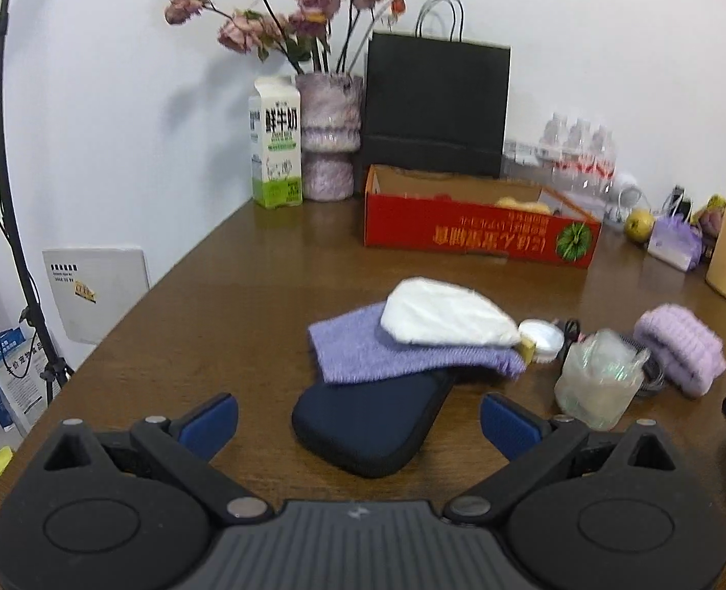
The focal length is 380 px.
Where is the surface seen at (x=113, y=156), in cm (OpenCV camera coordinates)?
(-62.1, -34.8, 75.7)

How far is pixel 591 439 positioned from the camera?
0.083m

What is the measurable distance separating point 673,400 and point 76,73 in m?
1.265

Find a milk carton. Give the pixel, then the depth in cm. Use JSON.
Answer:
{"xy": [276, 143], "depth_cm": 59.8}

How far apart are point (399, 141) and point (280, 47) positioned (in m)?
0.271

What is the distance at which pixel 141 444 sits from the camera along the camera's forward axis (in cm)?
7.6

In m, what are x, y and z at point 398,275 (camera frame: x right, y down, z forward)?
(0.039, -0.021, 0.418)

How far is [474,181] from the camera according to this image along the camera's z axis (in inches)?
25.50

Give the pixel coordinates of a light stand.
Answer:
(4, 181)

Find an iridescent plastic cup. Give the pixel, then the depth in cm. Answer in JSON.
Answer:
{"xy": [597, 379], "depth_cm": 19.5}

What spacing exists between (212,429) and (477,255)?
428 millimetres

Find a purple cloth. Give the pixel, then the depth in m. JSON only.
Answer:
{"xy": [362, 348], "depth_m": 0.240}

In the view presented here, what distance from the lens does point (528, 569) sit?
0.137 feet

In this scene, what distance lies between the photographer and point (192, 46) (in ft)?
2.118

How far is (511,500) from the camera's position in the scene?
0.060 m

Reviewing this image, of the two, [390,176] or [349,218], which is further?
[390,176]

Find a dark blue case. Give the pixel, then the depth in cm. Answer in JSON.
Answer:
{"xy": [370, 425], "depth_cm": 19.2}

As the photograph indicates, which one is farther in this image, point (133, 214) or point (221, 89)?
point (133, 214)

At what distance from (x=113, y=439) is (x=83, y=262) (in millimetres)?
1099

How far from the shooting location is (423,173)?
65.3 cm

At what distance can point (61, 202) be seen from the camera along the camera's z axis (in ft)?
2.645

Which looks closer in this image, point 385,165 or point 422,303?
point 422,303

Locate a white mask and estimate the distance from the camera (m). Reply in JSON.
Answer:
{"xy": [444, 315], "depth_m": 0.252}
